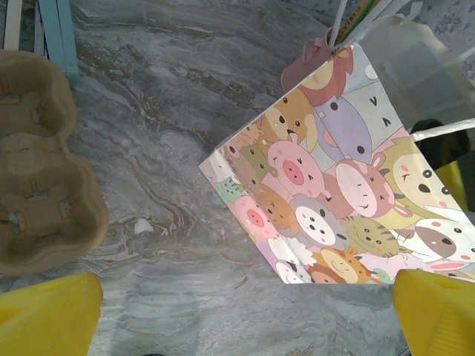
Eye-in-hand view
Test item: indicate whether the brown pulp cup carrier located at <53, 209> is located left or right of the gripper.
left
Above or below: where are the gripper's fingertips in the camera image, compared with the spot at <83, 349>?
above
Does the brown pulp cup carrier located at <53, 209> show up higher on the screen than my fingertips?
yes
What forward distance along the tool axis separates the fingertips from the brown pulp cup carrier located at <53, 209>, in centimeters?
18.2 centimeters
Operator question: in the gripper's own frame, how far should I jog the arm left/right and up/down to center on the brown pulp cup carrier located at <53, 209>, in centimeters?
left by 19.5 centimeters, then down by 8.5 centimeters
